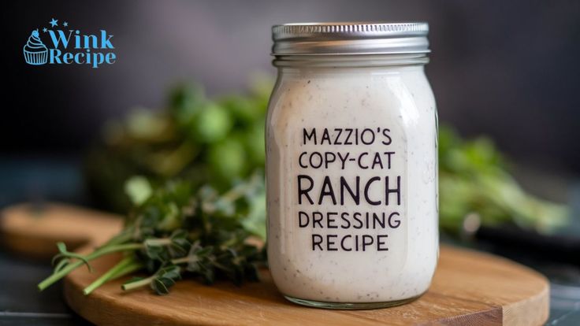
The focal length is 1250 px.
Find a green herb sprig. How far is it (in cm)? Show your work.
Position in the image: (180, 237)
Opposite edges: (38, 284), (263, 218)
Size in pixels = sqrt((263 - 38)^2 + (284 - 218)^2) = 234 px
Real size: about 12.0 cm
Distance from the camera = focal length * real size / size in pixels = 1250 * 12.0 / 234 = 64.1 cm
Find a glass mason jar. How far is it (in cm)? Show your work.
Position in the image: (351, 164)
Opposite edges: (351, 23), (353, 306)
Size in pixels = sqrt((353 - 351)^2 + (306 - 23)^2) = 283 px
Real size: about 13.0 cm
Distance from the camera = focal length * real size / size in pixels = 1250 * 13.0 / 283 = 57.4 cm
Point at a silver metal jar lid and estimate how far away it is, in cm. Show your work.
Position in the image: (351, 38)
Opposite edges: (272, 38), (426, 38)
Size in pixels = 426 - 272 = 154 px
Real size: about 7.0 cm
Distance from the camera = focal length * real size / size in pixels = 1250 * 7.0 / 154 = 56.8 cm
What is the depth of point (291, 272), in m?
0.581
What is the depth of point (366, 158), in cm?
56.9
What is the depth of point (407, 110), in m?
0.570
